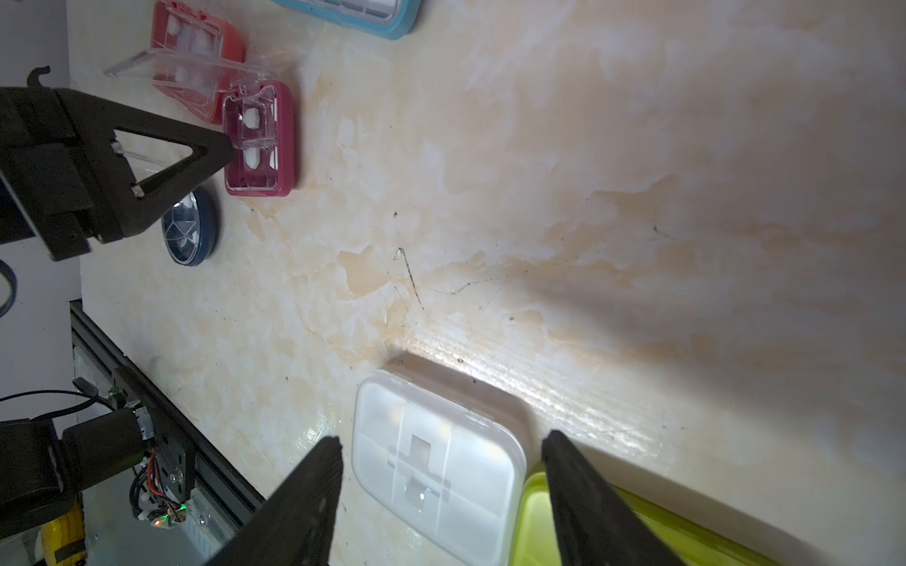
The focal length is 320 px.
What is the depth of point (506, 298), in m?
0.157
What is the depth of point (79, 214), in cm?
16.2
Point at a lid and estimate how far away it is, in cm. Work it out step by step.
Pixel: (439, 462)
Opposite edges: (353, 432), (517, 509)
Span in pixels = sqrt((517 - 353)^2 + (509 - 432)^2) = 181 px
Real span: about 9.7 cm
Depth = focal length * real span / span in pixels = 320 * 9.7 / 181 = 17.1 cm
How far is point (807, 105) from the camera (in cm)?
10.2
